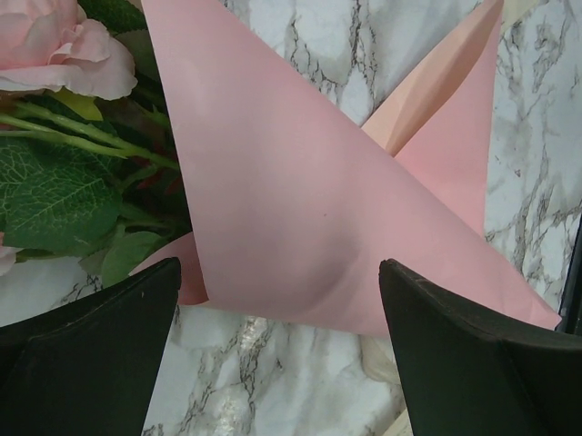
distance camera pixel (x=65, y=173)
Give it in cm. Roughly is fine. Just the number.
13
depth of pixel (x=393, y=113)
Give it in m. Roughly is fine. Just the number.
0.27
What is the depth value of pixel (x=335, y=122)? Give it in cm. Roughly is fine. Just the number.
16
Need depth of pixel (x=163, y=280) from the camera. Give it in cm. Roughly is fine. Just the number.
13
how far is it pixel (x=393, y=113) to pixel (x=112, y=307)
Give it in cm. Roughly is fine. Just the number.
24
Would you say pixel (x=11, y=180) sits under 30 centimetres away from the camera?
Yes
